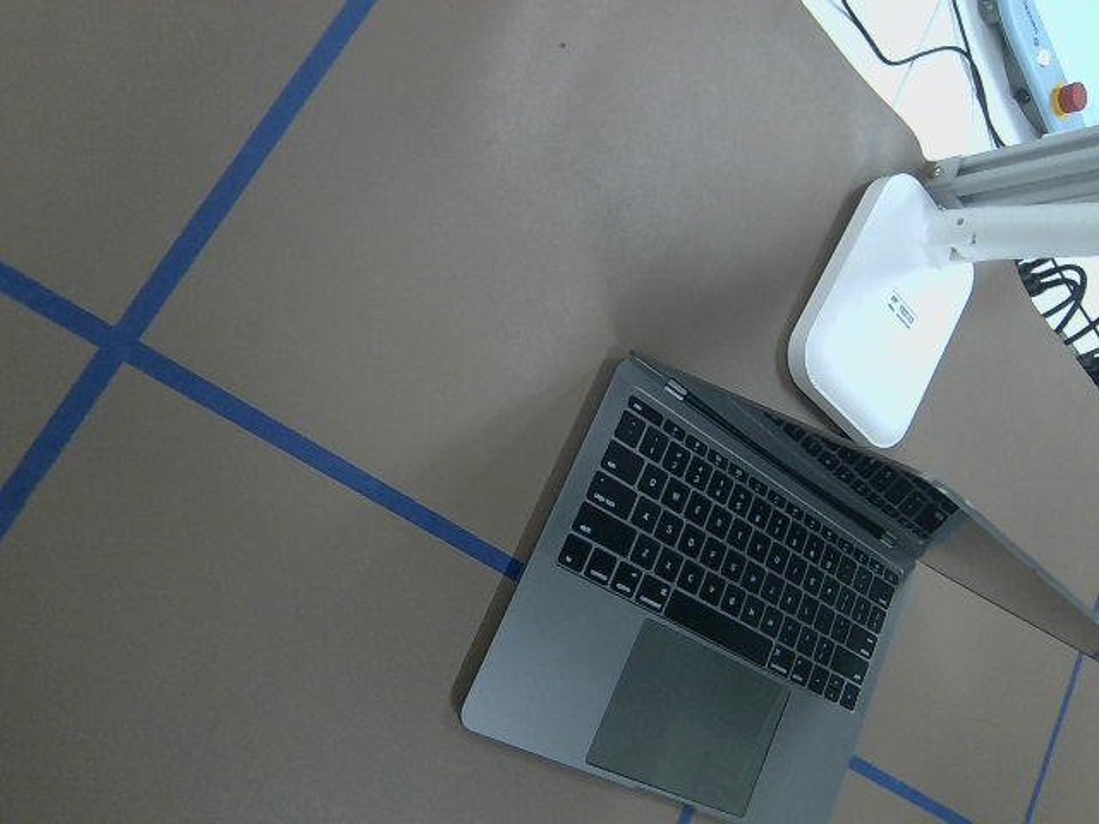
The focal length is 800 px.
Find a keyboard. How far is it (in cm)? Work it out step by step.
Location: (680, 531)
Edge pixels: (700, 635), (773, 489)
Size in pixels = √((773 - 700)² + (635 - 489)²) = 163 px
Actual size ≈ 10.2 cm
Depth = focal length · actual size / size in pixels = 800 · 10.2 / 163 = 50.1 cm
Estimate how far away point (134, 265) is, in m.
0.317
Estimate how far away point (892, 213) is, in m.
0.532
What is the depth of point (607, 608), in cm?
43.9
